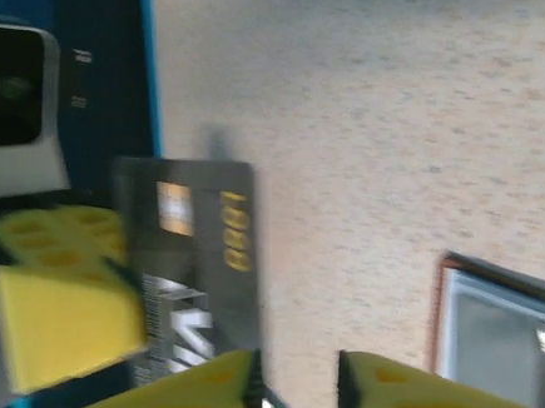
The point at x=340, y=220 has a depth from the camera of 35 cm.
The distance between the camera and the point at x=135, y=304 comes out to 13 cm.
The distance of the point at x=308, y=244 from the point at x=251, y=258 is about 30 cm.
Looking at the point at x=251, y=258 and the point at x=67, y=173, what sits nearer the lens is the point at x=251, y=258.
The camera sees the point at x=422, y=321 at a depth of 29 cm.
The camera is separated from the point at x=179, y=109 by 63 cm.
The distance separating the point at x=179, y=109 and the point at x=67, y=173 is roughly 24 cm.
